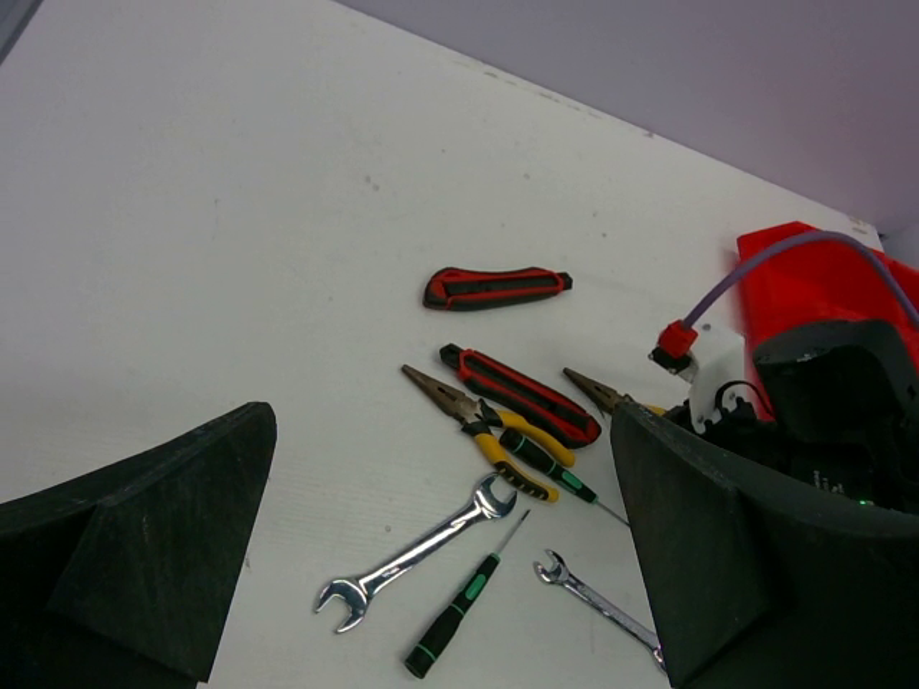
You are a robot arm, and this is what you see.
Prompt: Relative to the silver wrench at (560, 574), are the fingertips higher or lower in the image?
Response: In the image, the fingertips appear higher than the silver wrench at (560, 574).

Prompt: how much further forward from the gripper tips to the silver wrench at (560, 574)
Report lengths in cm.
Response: Looks like 5.9 cm.

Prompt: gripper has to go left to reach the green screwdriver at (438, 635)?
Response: yep

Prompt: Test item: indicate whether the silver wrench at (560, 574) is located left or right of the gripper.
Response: That's right.

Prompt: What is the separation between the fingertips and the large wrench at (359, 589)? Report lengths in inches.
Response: approx 10.8 in

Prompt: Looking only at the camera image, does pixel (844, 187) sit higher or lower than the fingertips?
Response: In the camera image, pixel (844, 187) appears higher than the fingertips.

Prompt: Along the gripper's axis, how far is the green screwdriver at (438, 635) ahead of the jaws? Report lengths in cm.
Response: That'd be 0.8 cm.

